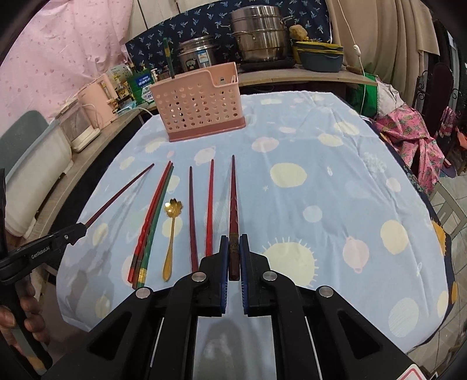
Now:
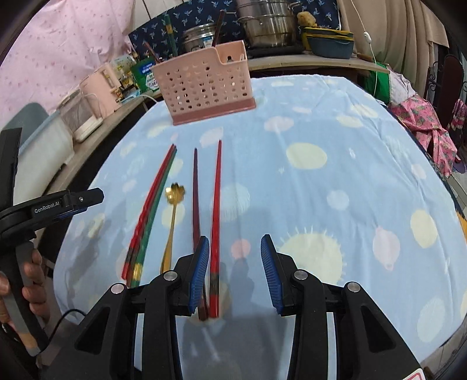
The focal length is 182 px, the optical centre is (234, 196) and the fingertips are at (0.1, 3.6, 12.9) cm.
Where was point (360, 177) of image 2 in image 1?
[335, 192]
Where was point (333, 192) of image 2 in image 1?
[309, 207]
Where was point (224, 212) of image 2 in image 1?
[216, 224]
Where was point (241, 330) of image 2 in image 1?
[236, 331]
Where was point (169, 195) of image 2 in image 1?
[168, 209]
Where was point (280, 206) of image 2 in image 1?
[263, 220]
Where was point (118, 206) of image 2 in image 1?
[120, 217]
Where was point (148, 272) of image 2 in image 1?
[151, 275]
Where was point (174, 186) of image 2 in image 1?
[173, 201]
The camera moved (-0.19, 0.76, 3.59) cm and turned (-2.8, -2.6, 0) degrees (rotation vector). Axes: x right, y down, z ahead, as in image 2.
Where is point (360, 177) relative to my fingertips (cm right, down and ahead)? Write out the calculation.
Match in image 1: (335, 192)
Lens distortion: too large to triangulate
Estimated depth ≈ 17.3 cm
Right of the camera ≈ 14.6 cm
Down from the camera ≈ -2.2 cm
From the fingertips = (right, down, depth) - fingertips = (14.6, -2.2, 17.3) - (0.1, 3.6, 12.9) = (14.5, -5.8, 4.4) cm
Would the fingertips close on that exact spot? no
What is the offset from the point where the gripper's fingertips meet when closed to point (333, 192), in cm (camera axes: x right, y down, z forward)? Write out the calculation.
Match in image 1: (309, 207)
Lens distortion: too large to triangulate
Estimated depth ≈ 17.1 cm
Right of the camera ≈ 10.4 cm
Down from the camera ≈ -0.4 cm
From the fingertips = (right, down, depth) - fingertips = (10.4, -0.4, 17.1) - (0.1, 3.6, 12.9) = (10.3, -4.0, 4.2) cm
Would the fingertips close on that exact spot? no
